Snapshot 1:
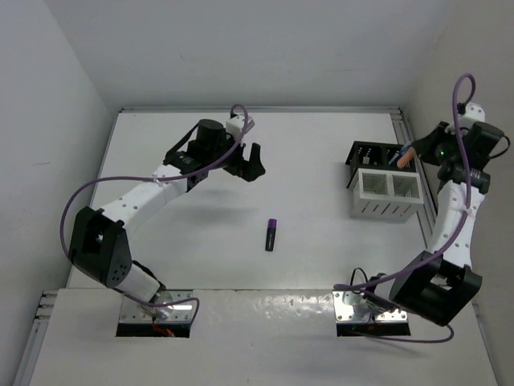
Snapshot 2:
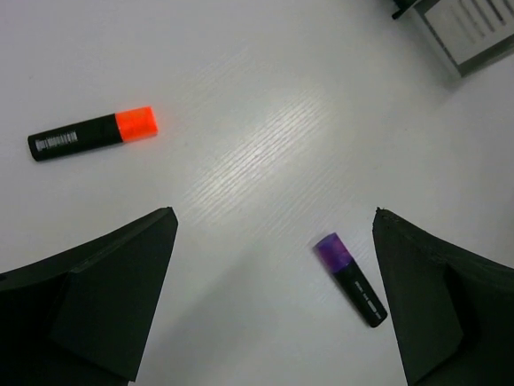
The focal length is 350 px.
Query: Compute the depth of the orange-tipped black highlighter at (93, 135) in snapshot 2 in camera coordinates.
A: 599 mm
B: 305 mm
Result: B
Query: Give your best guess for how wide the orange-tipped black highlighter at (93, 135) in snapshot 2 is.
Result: 26 mm
